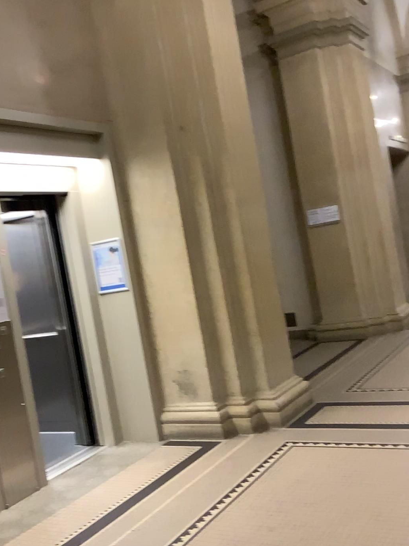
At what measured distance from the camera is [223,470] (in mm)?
4243

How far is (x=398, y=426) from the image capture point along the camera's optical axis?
4553 mm

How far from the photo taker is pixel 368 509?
3319 millimetres

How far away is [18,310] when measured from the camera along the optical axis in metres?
4.69

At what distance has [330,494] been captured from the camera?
358 cm

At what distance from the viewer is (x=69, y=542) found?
137 inches

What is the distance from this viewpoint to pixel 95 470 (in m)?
4.66

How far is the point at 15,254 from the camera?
4.69 m

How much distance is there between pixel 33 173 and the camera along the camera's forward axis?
4.82 meters

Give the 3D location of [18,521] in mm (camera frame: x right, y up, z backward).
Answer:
(-1175, -1569, -3966)
